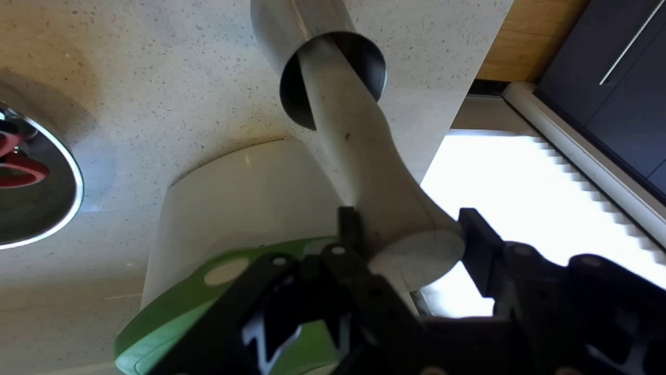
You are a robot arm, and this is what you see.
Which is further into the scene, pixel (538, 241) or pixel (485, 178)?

pixel (485, 178)

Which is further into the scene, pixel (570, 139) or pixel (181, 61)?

pixel (570, 139)

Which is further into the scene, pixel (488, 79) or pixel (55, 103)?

pixel (488, 79)

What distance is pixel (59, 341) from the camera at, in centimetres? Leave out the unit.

55.0

